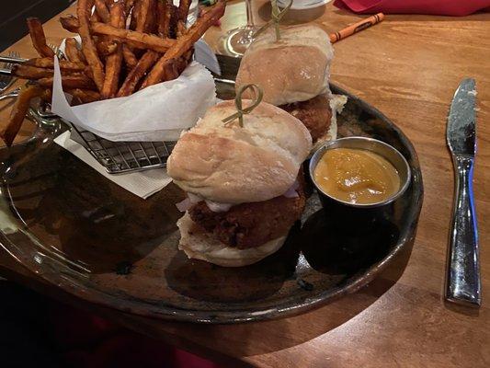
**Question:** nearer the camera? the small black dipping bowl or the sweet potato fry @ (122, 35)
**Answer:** The small black dipping bowl.

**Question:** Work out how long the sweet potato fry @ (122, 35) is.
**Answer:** Around 8.9 cm.

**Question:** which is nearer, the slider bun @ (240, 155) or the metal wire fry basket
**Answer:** The slider bun.

